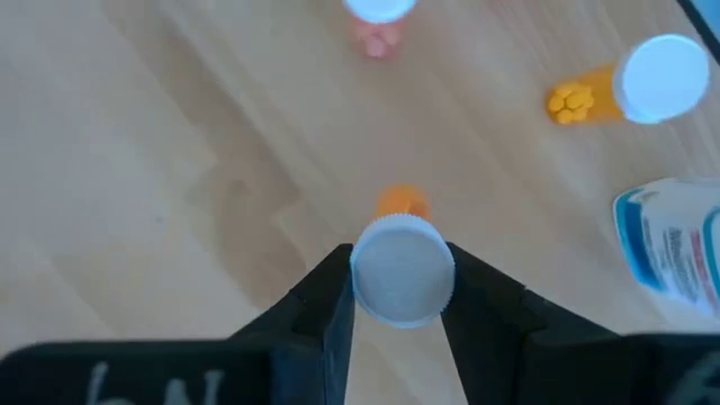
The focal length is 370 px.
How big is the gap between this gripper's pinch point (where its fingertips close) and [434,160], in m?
0.082

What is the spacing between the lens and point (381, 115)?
0.177 meters

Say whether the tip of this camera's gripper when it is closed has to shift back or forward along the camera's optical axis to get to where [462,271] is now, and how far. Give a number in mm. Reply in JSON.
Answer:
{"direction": "back", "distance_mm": 23}

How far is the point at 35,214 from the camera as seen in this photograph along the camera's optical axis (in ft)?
0.800

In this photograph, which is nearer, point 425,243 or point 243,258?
point 425,243

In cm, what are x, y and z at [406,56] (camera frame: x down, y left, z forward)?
(-6.9, -2.3, 17.3)

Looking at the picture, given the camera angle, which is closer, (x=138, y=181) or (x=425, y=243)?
(x=425, y=243)

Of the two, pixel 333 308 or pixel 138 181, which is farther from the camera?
pixel 138 181

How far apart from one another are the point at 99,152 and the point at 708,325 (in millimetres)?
357

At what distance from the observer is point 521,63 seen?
17.0cm

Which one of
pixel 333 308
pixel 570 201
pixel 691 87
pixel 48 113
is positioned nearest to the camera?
pixel 333 308

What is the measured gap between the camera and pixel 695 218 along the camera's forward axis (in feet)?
0.443

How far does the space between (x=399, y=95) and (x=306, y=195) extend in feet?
0.291

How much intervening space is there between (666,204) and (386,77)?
13.3cm

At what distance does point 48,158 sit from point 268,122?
0.171 m

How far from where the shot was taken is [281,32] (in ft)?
0.578

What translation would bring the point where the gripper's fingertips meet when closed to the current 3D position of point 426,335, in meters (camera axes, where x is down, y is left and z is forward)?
(0.067, -0.033, 0.123)

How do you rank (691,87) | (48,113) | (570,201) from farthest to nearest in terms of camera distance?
(48,113) → (570,201) → (691,87)

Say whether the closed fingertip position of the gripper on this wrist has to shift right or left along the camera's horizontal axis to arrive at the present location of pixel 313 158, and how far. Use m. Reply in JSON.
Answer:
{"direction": "left", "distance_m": 0.033}

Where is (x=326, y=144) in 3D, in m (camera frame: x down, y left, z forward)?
(-0.028, 0.016, 0.180)

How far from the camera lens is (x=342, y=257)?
96 mm

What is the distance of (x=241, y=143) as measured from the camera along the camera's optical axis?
0.752ft

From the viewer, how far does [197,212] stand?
0.236 m

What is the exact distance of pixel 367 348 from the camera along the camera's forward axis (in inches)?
9.30

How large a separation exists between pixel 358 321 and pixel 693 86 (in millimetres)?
197

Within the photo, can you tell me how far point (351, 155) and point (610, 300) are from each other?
0.146 m

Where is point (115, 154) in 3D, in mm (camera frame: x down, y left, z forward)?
(-30, 159, 236)
